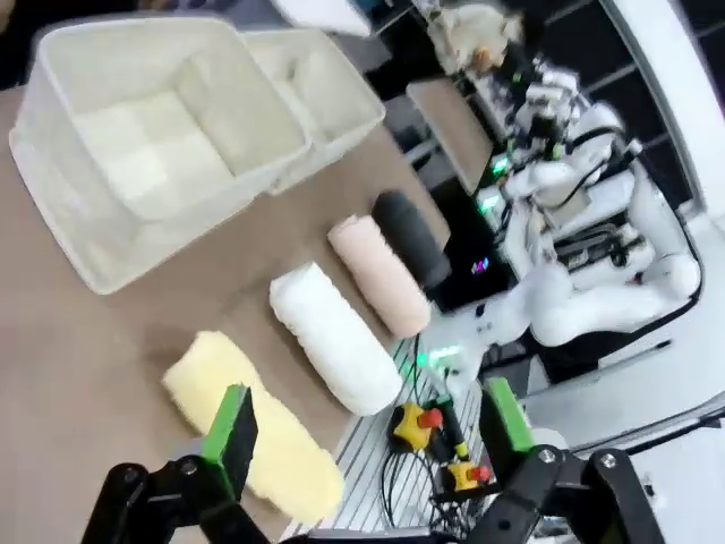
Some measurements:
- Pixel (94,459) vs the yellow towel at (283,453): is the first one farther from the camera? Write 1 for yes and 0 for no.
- 0
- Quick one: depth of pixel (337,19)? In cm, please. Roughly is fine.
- 117 centimetres
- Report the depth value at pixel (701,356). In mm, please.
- 2307 millimetres
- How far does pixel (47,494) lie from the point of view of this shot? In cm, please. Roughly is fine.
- 23 centimetres
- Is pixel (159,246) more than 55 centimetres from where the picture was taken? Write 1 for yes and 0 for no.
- 0
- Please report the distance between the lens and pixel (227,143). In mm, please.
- 523 millimetres
